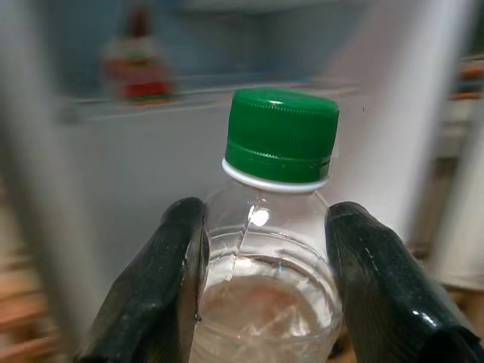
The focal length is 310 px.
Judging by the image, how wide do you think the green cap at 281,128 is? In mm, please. around 27 mm
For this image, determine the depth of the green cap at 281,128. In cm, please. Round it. around 7 cm
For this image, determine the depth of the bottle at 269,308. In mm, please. around 97 mm
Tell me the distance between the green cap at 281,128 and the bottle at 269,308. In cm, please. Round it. around 6 cm
